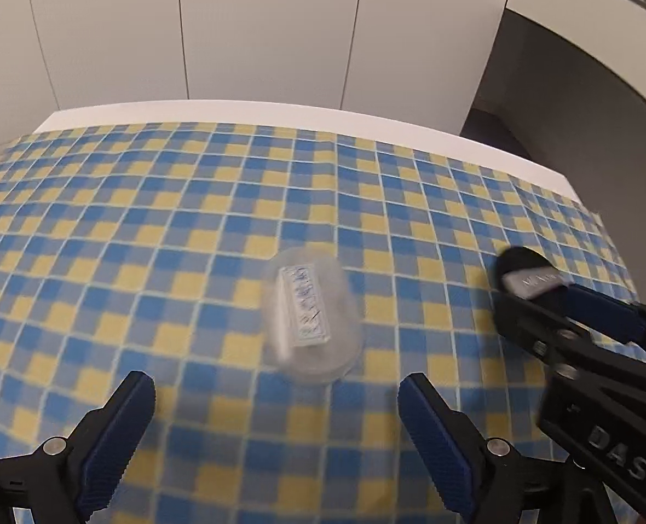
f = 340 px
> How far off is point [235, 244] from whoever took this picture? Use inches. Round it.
I'd say 6 in.
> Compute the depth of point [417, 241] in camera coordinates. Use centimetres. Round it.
18 cm from the camera.
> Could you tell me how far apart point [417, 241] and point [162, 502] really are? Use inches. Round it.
Somewhere around 7 in.
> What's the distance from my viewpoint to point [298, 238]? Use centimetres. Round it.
17 cm from the camera.
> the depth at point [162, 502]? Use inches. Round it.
Around 3 in.
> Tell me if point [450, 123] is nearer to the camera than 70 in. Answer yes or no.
Yes
